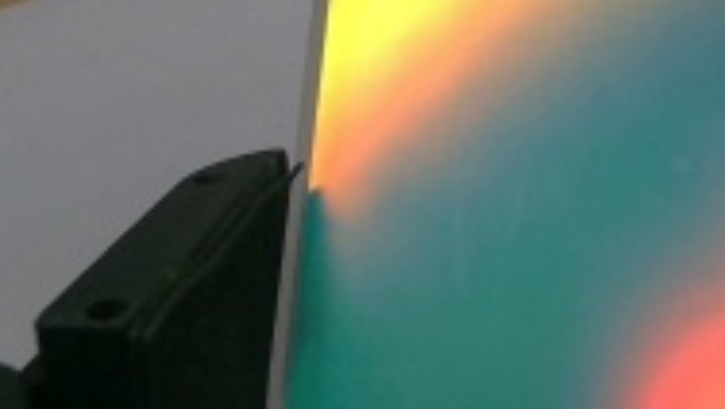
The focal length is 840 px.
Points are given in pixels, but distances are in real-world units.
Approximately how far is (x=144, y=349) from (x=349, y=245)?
0.027 m

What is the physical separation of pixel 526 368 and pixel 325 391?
2.0 cm

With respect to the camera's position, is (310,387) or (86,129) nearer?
(310,387)

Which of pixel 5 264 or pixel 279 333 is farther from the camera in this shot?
pixel 5 264

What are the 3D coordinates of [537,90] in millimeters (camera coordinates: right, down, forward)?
(19, -12, 90)

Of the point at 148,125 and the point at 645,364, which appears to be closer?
the point at 645,364

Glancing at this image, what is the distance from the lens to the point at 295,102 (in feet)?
0.995

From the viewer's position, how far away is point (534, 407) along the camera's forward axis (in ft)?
0.266

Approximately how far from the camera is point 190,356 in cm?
7.5

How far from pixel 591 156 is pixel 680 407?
2.7 centimetres

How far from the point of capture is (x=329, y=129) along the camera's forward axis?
95 millimetres

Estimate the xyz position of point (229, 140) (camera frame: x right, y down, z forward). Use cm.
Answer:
(-4.3, -2.2, 29.1)

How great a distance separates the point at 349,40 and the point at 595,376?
0.046 m

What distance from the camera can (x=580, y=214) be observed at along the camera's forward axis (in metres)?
0.085

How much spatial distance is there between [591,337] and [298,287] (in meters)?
0.031

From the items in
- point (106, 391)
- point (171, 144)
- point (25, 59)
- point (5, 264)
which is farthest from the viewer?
point (25, 59)

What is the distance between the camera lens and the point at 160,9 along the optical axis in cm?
37.5

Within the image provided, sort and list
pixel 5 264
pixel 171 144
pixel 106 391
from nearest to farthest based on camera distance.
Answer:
1. pixel 106 391
2. pixel 5 264
3. pixel 171 144

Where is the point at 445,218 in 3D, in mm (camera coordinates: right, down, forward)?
(9, 1, 88)

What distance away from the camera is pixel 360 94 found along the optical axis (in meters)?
0.095

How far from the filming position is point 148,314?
0.231 ft

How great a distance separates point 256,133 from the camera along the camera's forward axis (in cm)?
29.3
